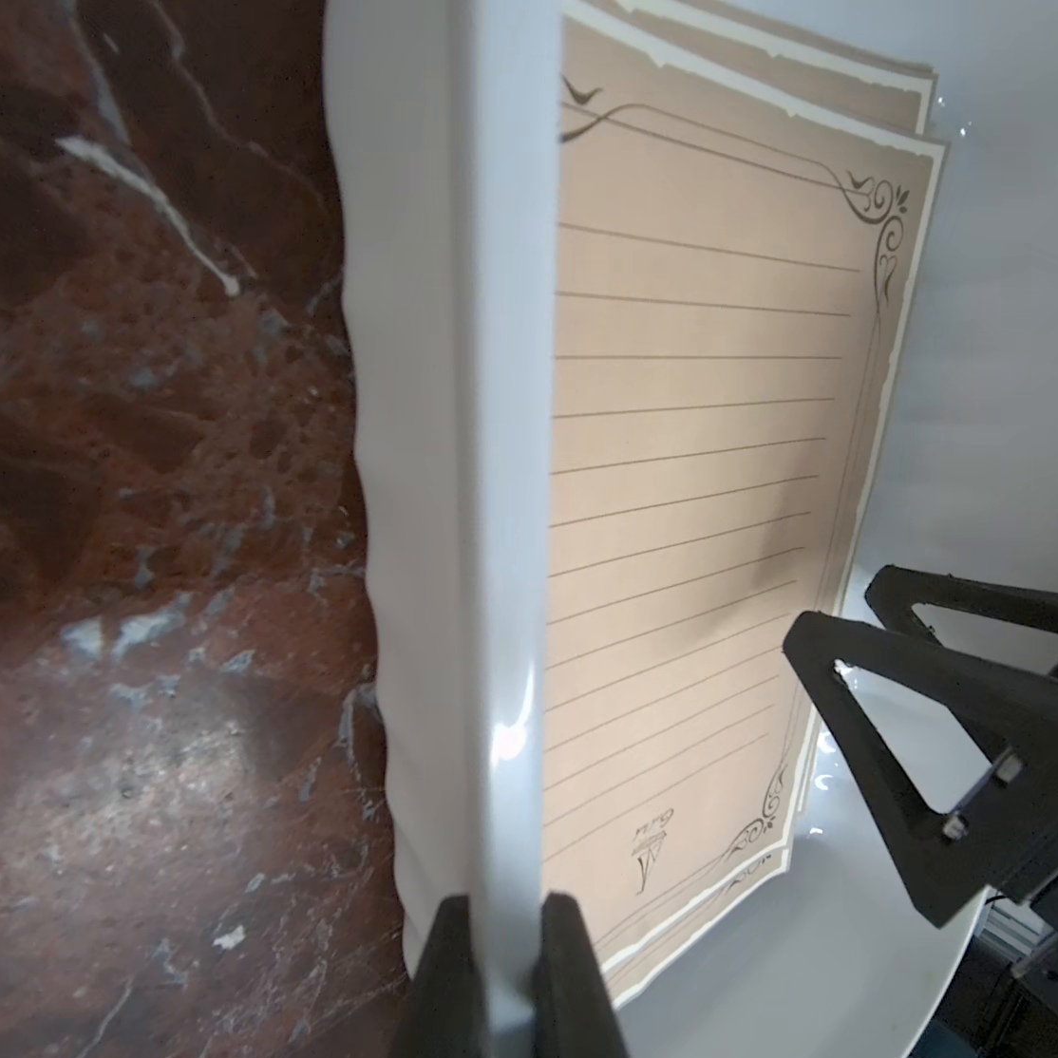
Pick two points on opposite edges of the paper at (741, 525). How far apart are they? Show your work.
Actual span ≈ 27.1 cm
Edges: (731, 905), (753, 78)
Apparent span = sqrt((753 - 731)^2 + (905 - 78)^2) = 827 px
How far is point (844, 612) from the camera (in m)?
0.257
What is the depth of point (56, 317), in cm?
9.1
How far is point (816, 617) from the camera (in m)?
0.190
